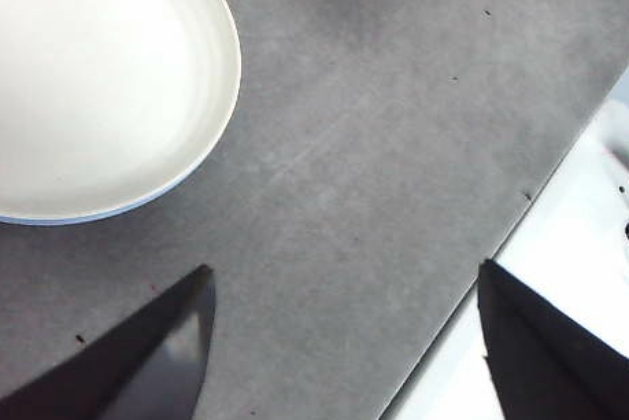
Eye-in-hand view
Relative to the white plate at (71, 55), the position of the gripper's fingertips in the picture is lower.
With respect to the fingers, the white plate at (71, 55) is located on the left.
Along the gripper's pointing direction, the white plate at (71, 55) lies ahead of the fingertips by 0.216 metres.
